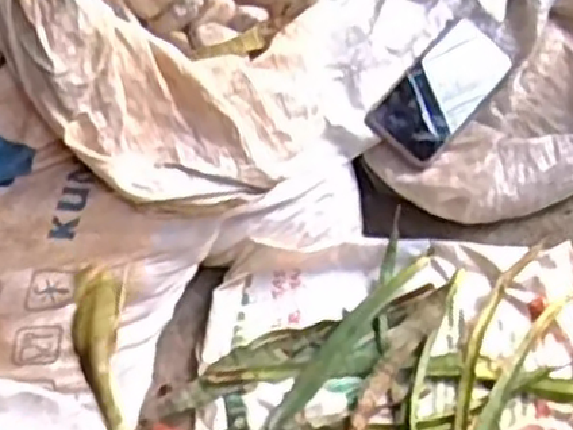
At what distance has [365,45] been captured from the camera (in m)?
0.894

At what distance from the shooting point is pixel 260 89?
76.3 centimetres

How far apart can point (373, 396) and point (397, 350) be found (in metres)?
0.051

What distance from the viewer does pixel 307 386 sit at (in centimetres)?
81.6

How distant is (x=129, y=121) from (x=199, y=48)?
128 millimetres

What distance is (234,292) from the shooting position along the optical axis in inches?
34.35

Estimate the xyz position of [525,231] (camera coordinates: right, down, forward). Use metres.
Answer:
(0.231, 0.016, 0.922)

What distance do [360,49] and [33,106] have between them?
1.093 feet

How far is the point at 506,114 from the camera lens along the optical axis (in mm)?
930

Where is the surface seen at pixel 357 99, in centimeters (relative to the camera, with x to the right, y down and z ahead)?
(6.7, -10.9, 90.0)

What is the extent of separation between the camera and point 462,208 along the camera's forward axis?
0.893 meters

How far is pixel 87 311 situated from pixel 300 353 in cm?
44.2

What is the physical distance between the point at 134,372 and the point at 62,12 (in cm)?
29.7

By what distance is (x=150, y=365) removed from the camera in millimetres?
807

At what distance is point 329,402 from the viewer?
0.807 m

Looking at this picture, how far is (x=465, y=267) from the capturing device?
0.895 meters

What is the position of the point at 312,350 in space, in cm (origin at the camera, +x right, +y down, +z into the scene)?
(2.3, 11.9, 84.1)

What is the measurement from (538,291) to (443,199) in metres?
0.121
